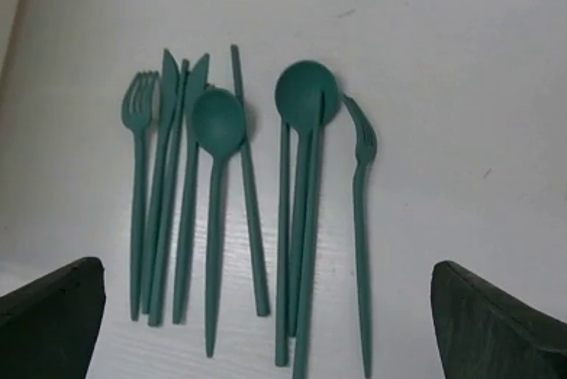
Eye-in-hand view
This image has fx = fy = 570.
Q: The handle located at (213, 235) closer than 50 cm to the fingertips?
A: Yes.
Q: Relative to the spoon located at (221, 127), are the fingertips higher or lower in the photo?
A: Lower.
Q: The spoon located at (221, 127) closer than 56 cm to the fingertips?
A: Yes.
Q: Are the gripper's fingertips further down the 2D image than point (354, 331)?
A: No.
